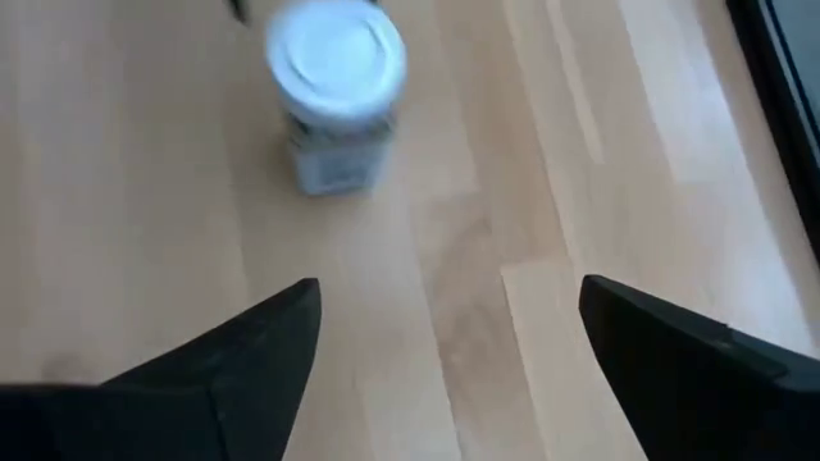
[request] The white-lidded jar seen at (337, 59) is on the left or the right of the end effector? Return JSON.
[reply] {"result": "left"}
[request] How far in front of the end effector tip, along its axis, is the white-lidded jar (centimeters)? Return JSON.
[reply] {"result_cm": 5.0}
